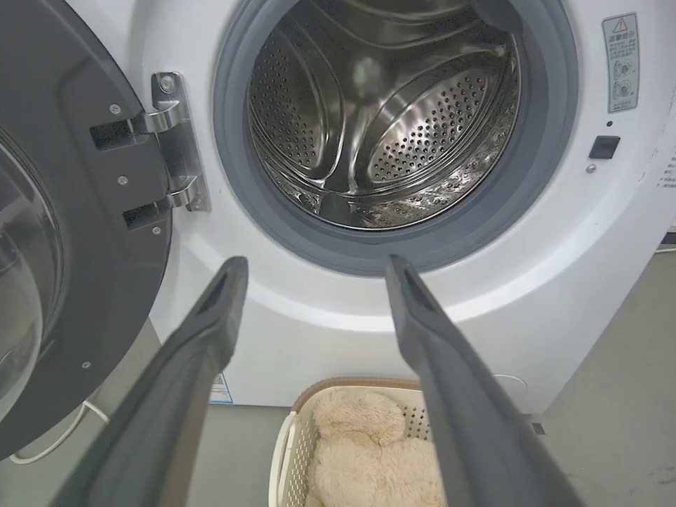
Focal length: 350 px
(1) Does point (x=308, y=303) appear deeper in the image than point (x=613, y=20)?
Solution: Yes
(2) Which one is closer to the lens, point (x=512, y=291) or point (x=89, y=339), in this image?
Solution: Point (x=89, y=339)
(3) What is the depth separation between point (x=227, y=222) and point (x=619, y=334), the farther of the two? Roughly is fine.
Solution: About 362mm
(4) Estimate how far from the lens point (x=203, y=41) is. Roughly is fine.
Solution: About 281mm
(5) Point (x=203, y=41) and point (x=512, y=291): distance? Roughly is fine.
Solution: About 422mm
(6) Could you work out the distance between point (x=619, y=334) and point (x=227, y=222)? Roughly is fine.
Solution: About 852mm
